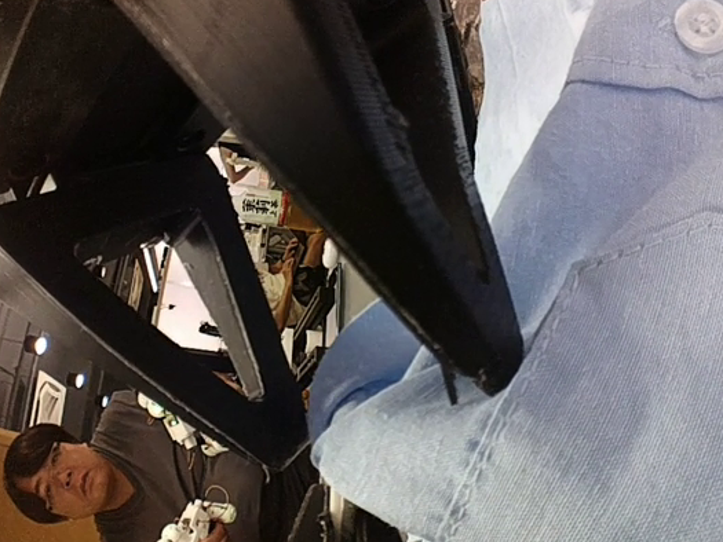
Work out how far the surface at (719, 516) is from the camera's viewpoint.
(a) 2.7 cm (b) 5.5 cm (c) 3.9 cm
(c) 3.9 cm
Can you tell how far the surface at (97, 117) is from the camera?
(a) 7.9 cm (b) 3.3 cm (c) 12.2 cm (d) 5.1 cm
(a) 7.9 cm
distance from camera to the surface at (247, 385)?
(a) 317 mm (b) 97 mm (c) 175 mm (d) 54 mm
(b) 97 mm
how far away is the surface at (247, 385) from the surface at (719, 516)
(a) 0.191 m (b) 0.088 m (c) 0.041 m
(b) 0.088 m
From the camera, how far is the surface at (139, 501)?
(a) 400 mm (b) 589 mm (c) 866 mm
(c) 866 mm
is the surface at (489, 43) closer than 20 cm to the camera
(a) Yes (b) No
(b) No
